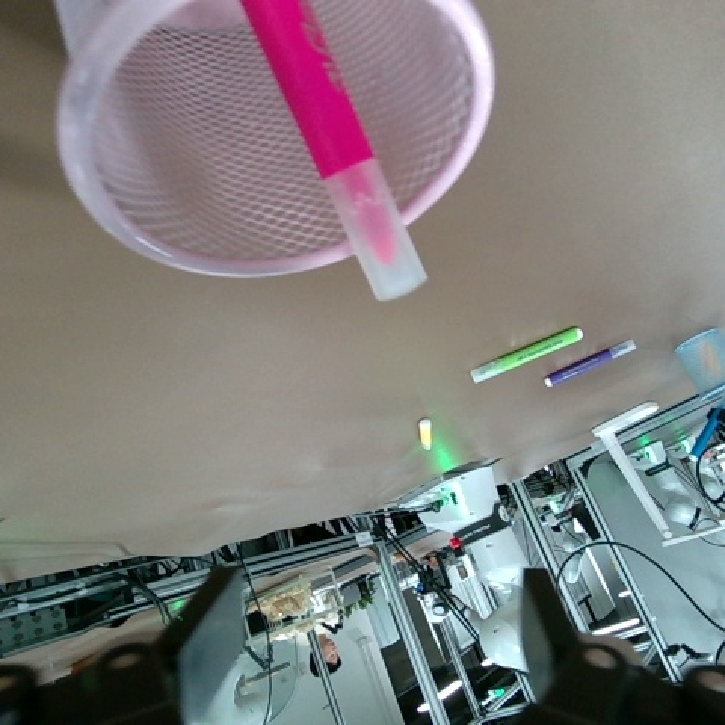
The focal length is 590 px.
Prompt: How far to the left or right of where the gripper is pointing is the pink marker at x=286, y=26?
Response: Left by 2.0 cm

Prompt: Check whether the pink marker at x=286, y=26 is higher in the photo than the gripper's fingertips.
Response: Yes

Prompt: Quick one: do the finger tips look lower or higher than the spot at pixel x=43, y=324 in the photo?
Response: Lower

